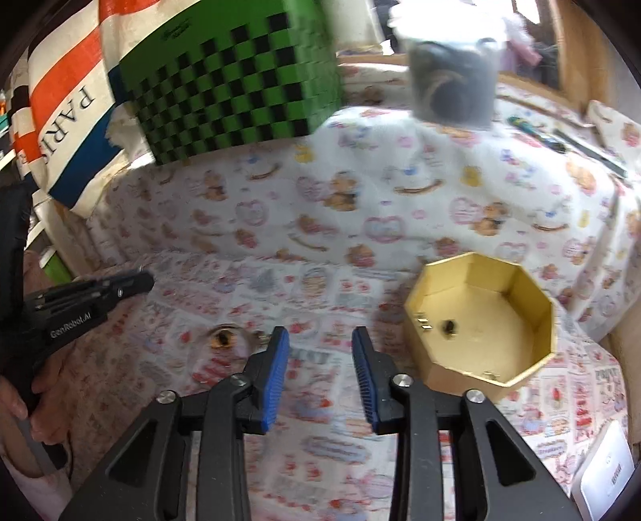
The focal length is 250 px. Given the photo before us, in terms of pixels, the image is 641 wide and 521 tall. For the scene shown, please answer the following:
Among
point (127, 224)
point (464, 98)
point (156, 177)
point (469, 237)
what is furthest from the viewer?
point (127, 224)

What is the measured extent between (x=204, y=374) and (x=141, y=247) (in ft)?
1.00

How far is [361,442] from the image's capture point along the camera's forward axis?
133 mm

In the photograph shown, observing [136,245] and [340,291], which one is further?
[136,245]

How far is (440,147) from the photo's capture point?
0.476ft

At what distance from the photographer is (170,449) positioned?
4.5 centimetres

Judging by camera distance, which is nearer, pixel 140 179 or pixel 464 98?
pixel 464 98

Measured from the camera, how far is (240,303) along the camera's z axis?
236 mm

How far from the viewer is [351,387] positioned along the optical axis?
16.3cm

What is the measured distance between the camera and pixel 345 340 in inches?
7.61

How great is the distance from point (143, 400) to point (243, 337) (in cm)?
12.1

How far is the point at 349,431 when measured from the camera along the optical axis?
13.9 centimetres

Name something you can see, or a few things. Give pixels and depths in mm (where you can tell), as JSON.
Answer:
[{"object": "green checkered box", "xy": [236, 79], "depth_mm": 123}, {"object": "blurred grey container", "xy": [453, 75]}, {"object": "gold octagonal box", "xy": [481, 317], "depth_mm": 181}]

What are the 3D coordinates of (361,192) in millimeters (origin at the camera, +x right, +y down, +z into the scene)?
(33, -64, 193)

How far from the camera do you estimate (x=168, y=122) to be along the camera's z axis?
0.15m

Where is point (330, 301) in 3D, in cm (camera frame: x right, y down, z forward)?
(0.9, 2.9, 22.4)

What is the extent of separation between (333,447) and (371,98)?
319mm

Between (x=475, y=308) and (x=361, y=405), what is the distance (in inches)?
5.20
